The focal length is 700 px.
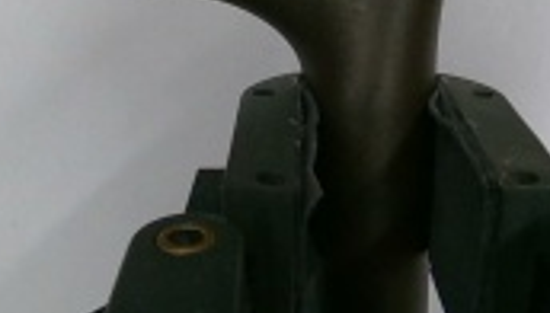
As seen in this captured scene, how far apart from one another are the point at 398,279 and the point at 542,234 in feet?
0.088

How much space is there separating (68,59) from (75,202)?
3.5 cm

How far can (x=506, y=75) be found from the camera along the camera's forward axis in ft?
0.528

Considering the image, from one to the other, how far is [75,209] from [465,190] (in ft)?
0.343

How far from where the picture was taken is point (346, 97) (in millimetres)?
97

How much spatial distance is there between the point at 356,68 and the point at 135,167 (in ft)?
0.267

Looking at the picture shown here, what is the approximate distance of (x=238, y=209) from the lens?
0.078 m

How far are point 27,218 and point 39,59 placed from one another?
0.127ft

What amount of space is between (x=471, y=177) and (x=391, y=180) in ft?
0.058

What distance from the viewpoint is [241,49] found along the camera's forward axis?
6.60 inches

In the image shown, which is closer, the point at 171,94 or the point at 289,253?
the point at 289,253

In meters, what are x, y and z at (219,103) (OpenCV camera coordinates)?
(-0.013, -0.013, 0.165)

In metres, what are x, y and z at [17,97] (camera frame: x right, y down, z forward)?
(-0.061, -0.014, 0.169)

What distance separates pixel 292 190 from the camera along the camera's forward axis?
7.7cm

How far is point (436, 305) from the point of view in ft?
0.484

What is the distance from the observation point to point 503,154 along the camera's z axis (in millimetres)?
82

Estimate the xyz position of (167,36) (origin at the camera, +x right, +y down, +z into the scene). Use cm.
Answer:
(-2.6, -2.9, 17.0)

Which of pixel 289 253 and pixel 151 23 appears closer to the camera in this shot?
pixel 289 253

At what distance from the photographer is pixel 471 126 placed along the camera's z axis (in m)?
0.090

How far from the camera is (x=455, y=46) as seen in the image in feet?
0.536
